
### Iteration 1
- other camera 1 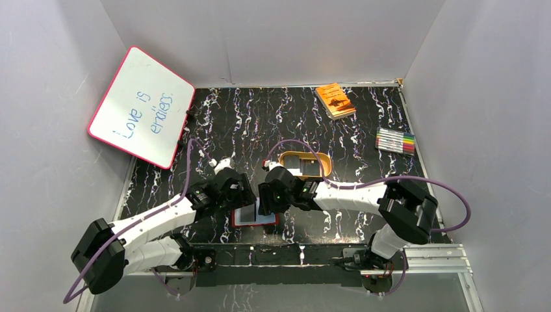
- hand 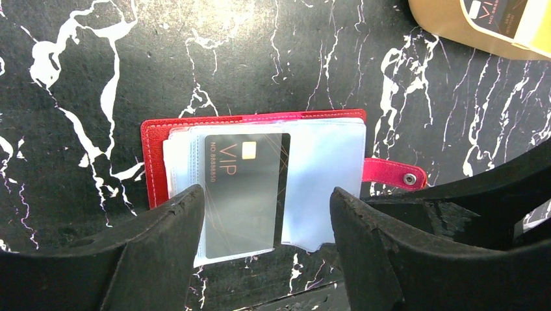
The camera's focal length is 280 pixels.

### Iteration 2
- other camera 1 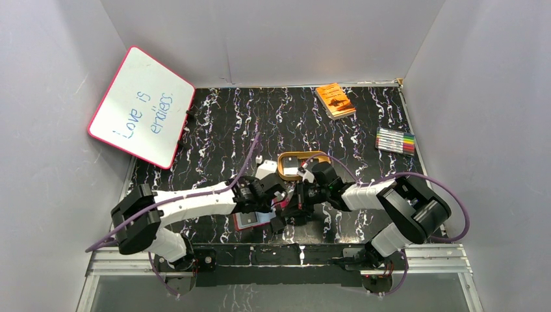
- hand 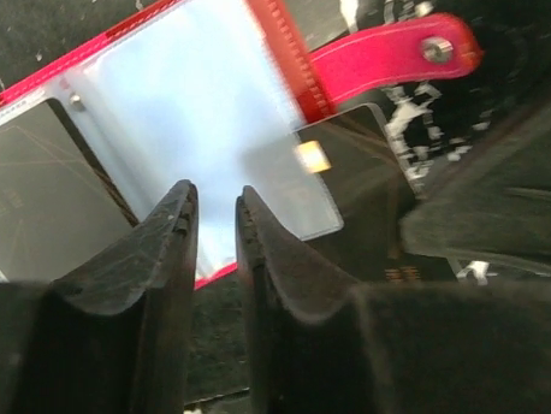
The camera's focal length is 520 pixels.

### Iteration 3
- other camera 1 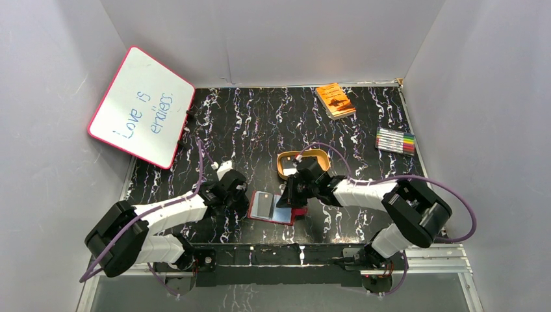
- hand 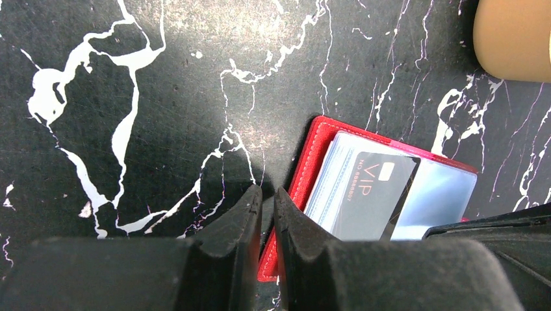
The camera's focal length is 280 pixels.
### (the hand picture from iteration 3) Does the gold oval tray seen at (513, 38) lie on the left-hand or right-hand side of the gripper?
The gold oval tray seen at (513, 38)? right.

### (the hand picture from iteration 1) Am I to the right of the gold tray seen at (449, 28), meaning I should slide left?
No.

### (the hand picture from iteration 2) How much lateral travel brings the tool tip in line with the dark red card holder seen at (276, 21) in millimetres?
Probably 21 mm to the right.

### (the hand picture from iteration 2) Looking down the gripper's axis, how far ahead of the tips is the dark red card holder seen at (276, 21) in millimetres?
Roughly 63 mm.

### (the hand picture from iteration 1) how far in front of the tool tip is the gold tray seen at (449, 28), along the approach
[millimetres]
Close to 113 mm.

